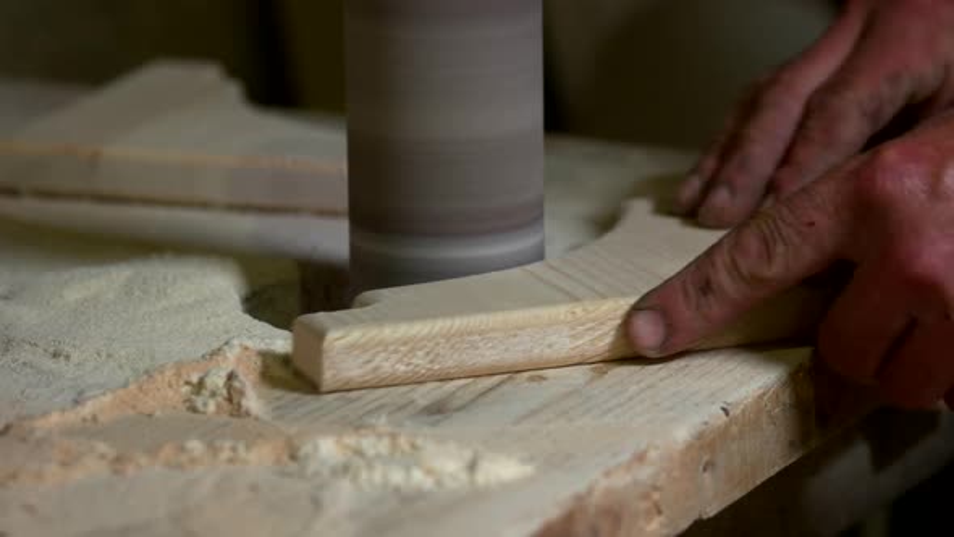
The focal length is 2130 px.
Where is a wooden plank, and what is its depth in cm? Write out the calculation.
Location: (523, 311)
Edges: (295, 355), (818, 291)
Size in the image = √((818 - 295)² + (355 - 291)²) = 527 px
True size ≈ 20.0 cm
Distance = focal length × true size / size in the image = 2130 × 20.0 / 527 = 80.8 cm
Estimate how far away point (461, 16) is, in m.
0.82
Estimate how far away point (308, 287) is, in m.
0.94
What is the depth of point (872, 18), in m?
0.96
